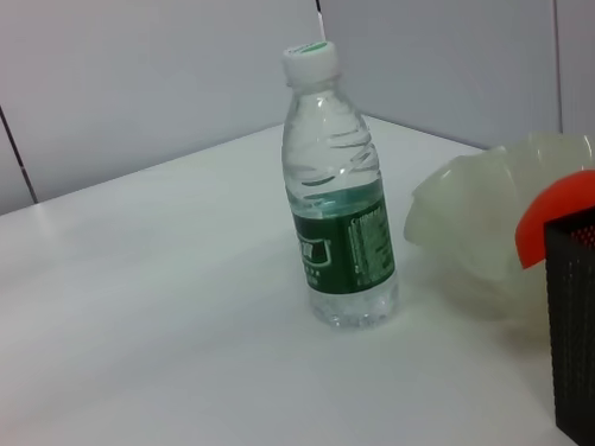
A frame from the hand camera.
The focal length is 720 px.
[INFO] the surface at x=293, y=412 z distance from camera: 401 mm
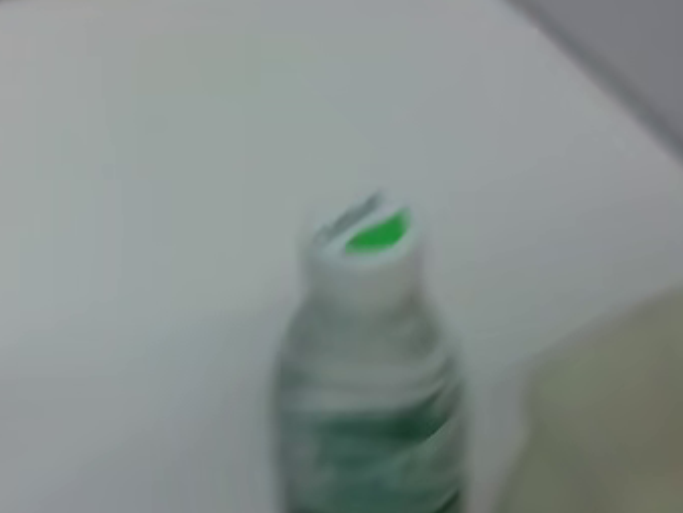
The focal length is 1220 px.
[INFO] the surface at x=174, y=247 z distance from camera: 570 mm
